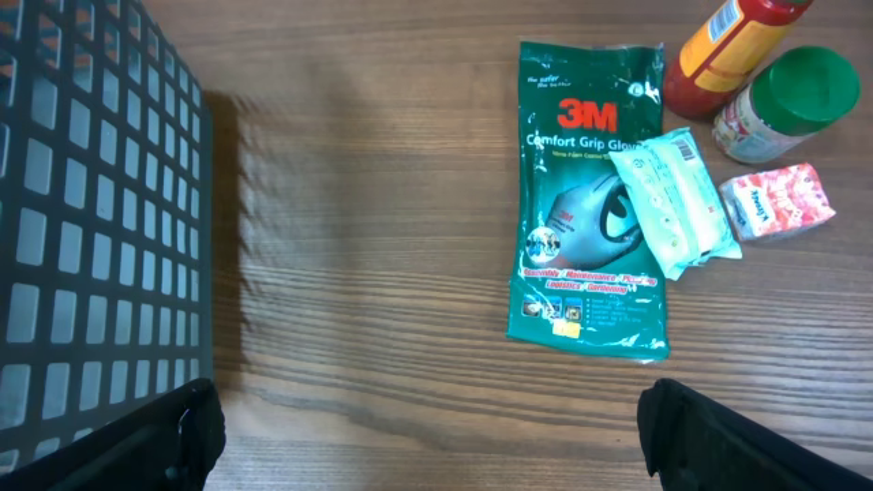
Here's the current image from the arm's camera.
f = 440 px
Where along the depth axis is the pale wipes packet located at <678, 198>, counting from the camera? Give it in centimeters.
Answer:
37.2 cm.
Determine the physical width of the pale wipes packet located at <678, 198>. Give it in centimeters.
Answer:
7.3 cm.
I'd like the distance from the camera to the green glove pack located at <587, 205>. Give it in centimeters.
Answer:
39.6 cm.
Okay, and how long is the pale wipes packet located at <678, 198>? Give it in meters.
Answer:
0.115 m.
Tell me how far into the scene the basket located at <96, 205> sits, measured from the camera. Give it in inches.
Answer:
10.0 in.
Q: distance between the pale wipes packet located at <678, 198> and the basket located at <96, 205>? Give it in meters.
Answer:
0.421 m.
